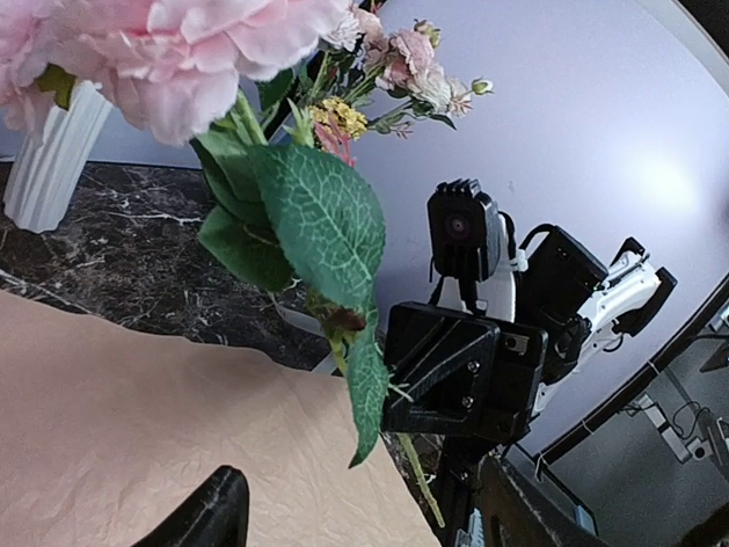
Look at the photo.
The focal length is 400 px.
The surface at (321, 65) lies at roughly 52.1 centimeters from the camera.
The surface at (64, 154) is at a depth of 30.2 centimeters.
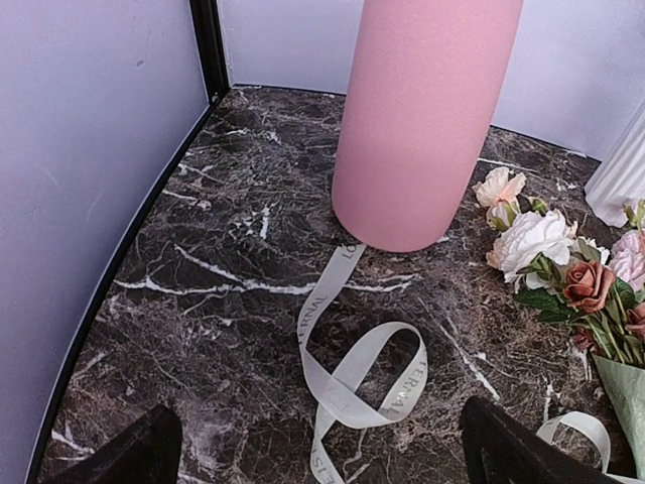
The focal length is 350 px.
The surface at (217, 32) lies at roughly 43.8 centimeters from the camera.
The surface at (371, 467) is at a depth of 21.6 centimeters.
